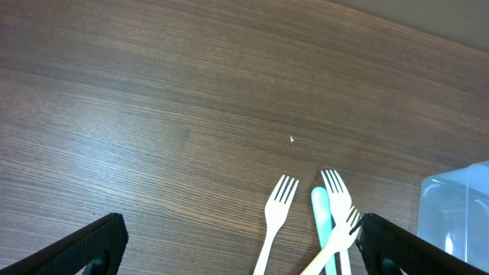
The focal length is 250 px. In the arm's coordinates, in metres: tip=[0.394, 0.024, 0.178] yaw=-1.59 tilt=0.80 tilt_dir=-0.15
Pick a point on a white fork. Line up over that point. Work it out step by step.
White fork: at (279, 202)
Going straight down, the gripper lands at: (219, 224)
Gap right in the picture ≈ 0.069 m
Gap up in the picture ≈ 0.024 m
Picture right, in the arm's axes = (cos(yaw), sin(yaw)) = (cos(-1.59), sin(-1.59)) = (-0.019, -1.000)
Picture up, in the arm's axes = (-sin(yaw), cos(yaw)) = (1.000, -0.019)
Move = gap right · picture right + gap up · picture up = 0.069 · (-0.019, -1.000) + 0.024 · (1.000, -0.019) = (0.023, -0.069) m
New position = tip + move = (0.394, 0.024) + (0.023, -0.069) = (0.417, -0.045) m
Distance to move = √(0.023² + (-0.069)²) = 0.073 m
Lined up already (within 0.02 m)? 0.073 ≥ 0.02, so no
